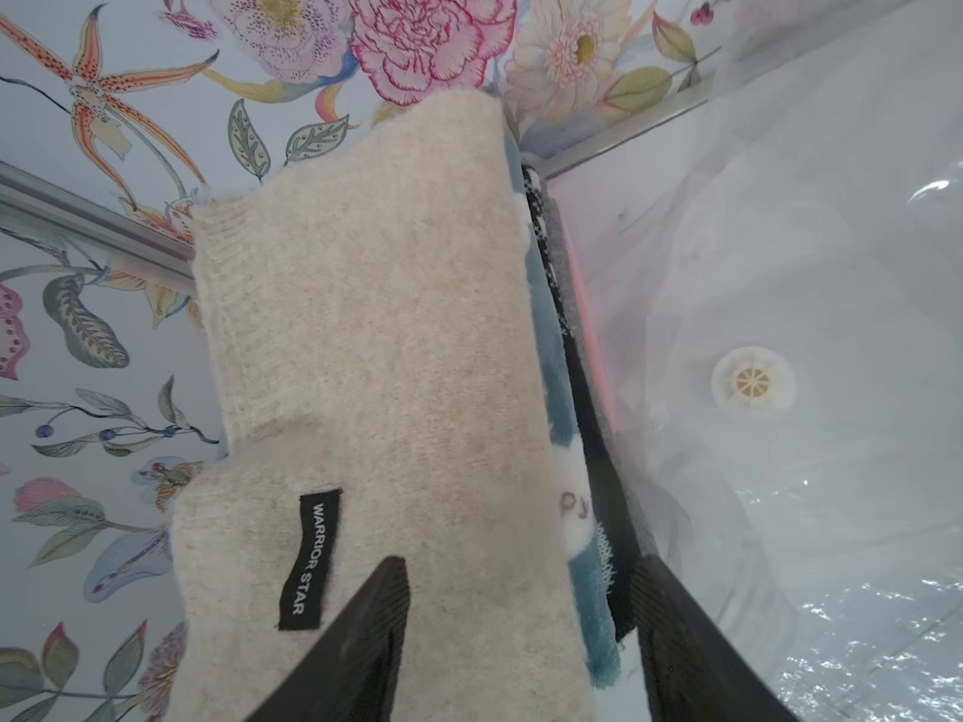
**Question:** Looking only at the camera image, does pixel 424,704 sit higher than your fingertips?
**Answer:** no

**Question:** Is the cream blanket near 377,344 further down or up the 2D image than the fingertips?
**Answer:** up

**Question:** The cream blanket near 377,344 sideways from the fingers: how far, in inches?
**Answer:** 3.0 in left

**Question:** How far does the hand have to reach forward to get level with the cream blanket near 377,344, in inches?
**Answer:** approx. 4.9 in

